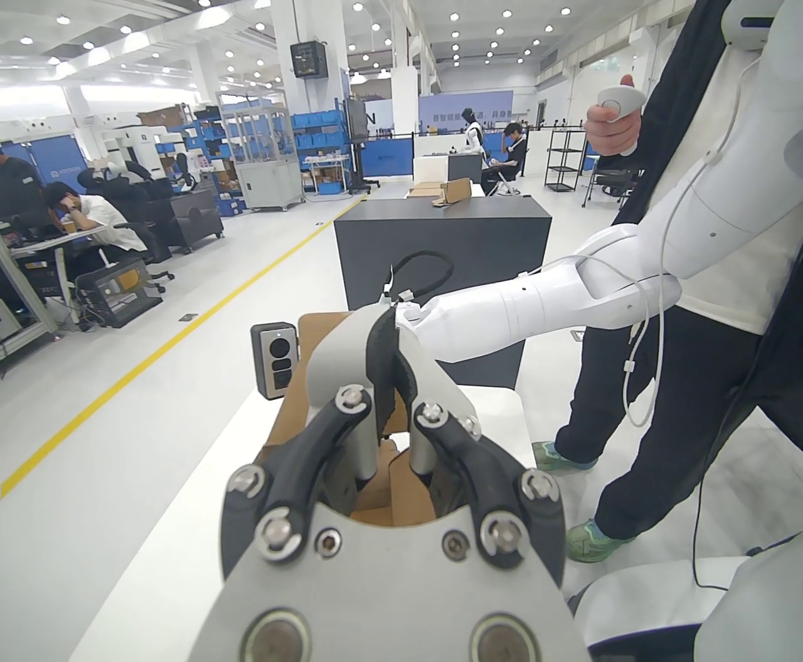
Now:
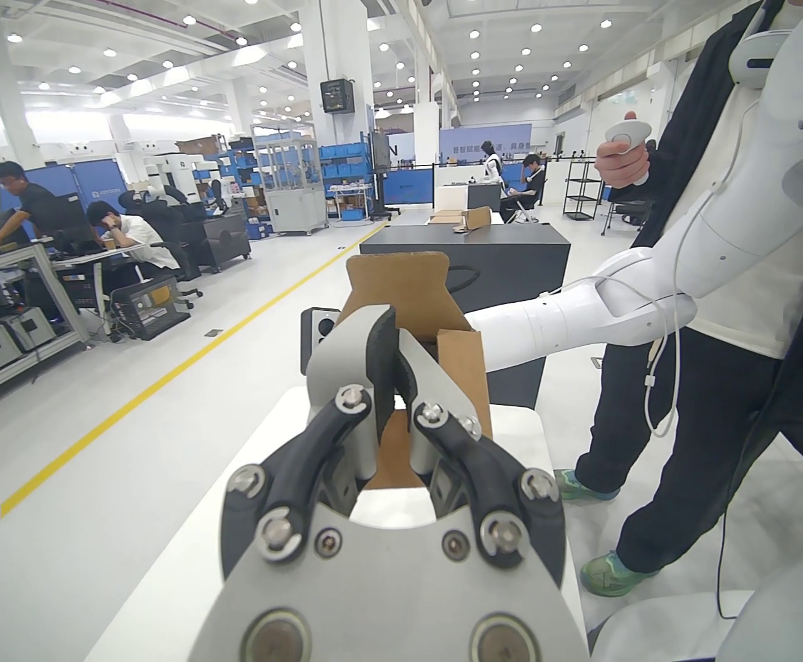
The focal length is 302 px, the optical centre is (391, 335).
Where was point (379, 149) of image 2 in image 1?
[356, 117]
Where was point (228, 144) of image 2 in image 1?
[194, 114]
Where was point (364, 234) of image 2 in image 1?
[342, 209]
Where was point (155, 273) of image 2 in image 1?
[121, 256]
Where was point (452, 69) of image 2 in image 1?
[430, 31]
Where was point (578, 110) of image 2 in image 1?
[559, 77]
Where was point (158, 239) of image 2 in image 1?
[122, 220]
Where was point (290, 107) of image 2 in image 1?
[260, 72]
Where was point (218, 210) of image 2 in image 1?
[186, 186]
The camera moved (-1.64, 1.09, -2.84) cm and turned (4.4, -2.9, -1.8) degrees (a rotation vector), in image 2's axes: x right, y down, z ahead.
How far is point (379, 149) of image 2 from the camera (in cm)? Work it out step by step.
Match in image 1: (356, 117)
Lens distortion: small
Corrected for the turn = (356, 117) rotated by (-4.4, 2.9, 1.8) degrees = (379, 151)
Disparity in y = 151 - 149 = 2 px, too small to triangulate
Depth by eye ≈ 622.2 cm
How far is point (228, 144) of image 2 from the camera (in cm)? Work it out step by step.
Match in image 1: (194, 114)
Lens distortion: too large to triangulate
Depth by eye ≈ 567.4 cm
